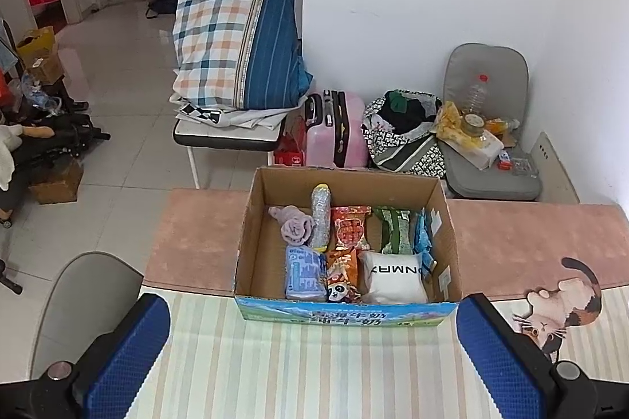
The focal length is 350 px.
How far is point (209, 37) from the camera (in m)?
1.175
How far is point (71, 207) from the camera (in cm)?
155.3
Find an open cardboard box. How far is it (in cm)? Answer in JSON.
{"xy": [252, 239], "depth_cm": 59.6}
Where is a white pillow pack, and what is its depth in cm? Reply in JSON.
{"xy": [393, 276], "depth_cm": 53.4}
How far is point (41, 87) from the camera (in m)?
1.528
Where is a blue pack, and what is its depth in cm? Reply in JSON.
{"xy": [303, 273], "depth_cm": 55.6}
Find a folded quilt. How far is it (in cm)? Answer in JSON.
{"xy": [235, 44], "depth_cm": 117.5}
